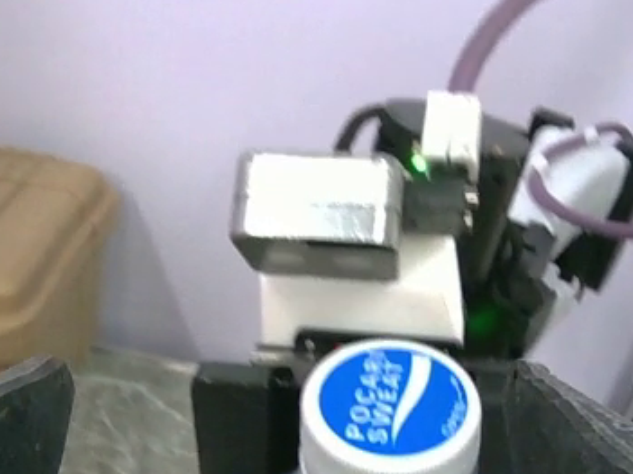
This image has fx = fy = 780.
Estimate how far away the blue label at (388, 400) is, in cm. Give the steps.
Real span ≈ 2.7 cm
Endpoints: (322, 387), (463, 415)
Span in pixels = √((463 − 322)² + (415 − 387)²) = 144 px
Distance = focal length × real span / span in pixels = 780 × 2.7 / 144 = 14.6 cm
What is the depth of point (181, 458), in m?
0.737
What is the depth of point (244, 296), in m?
0.841
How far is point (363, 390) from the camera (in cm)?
15.0
